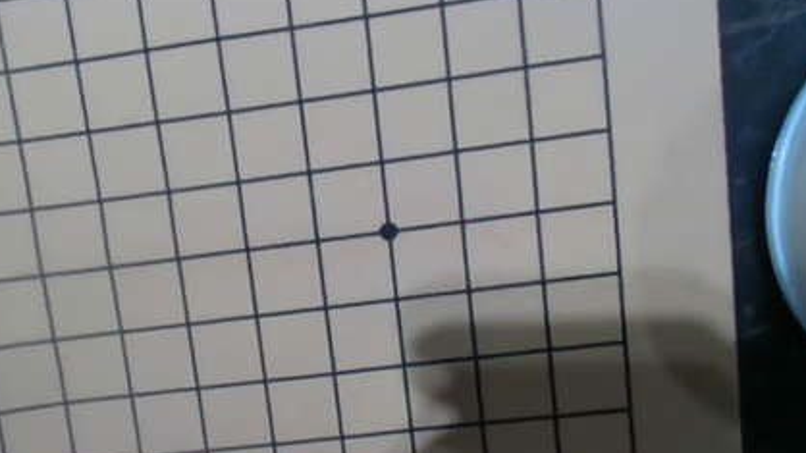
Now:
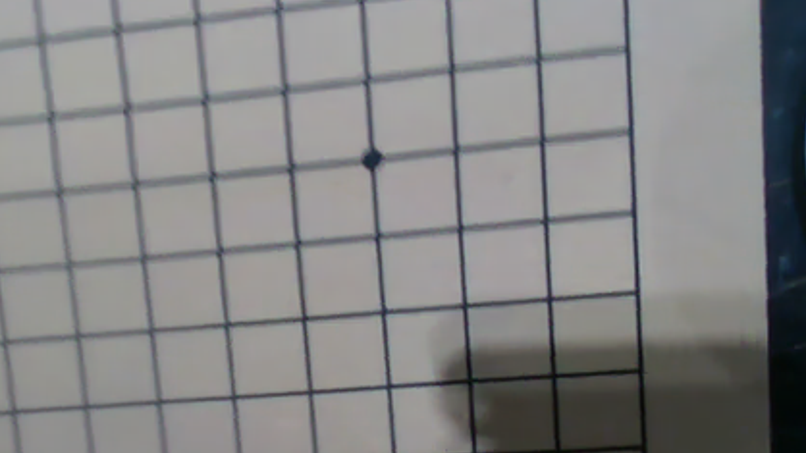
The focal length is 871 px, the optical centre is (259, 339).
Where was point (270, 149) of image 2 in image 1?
[298, 223]
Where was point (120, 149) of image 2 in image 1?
[163, 226]
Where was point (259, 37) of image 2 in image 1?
[285, 126]
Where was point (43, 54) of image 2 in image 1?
[90, 144]
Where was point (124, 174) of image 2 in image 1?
[167, 248]
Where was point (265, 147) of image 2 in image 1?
[293, 222]
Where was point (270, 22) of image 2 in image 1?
[295, 112]
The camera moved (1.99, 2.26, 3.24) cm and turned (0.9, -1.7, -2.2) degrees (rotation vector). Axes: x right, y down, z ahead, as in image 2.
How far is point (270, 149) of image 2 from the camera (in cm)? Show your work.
Same point in image 1: (298, 223)
Lens distortion: small
Corrected for the turn = (298, 223) rotated by (-0.9, 1.7, 2.2) degrees = (328, 239)
Parallax in y = 239 - 149 = 90 px
Pixels from centre = 239 - 339 = -100 px
Depth = (focal length * move down - pixels from centre * move ahead) / parallax = (871 * 2.26 - (-100) * 3.24) / 90 = (1968.46 - (-324)) / 90 = 2292.46 / 90 = 25.5 cm
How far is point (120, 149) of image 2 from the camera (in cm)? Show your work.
Same point in image 1: (163, 226)
Lens distortion: small
Corrected for the turn = (163, 226) rotated by (-0.9, 1.7, 2.2) degrees = (193, 237)
Parallax in y = 237 - 149 = 88 px
Pixels from centre = 237 - 339 = -102 px
Depth = (focal length * move down - pixels from centre * move ahead) / parallax = (871 * 2.26 - (-102) * 3.24) / 88 = (1968.46 - (-330.48)) / 88 = 2298.94 / 88 = 26.1 cm
